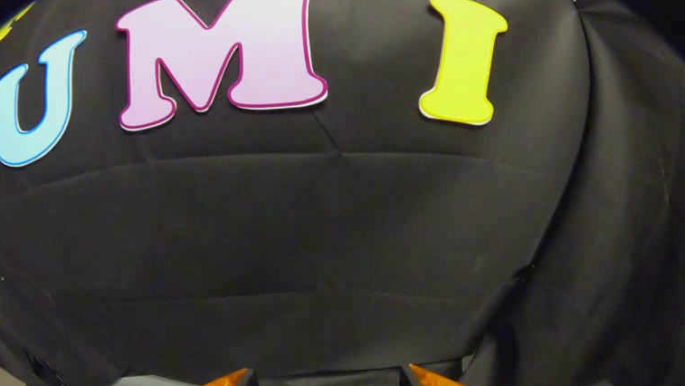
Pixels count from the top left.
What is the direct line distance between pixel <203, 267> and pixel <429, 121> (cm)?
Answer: Around 54.2cm
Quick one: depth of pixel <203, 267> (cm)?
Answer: Around 54.7cm
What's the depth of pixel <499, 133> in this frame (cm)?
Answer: Around 51.2cm
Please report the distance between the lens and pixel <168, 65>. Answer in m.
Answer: Around 0.393m
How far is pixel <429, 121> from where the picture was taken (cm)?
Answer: Around 49.4cm
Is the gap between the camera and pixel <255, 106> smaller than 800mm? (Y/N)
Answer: Y
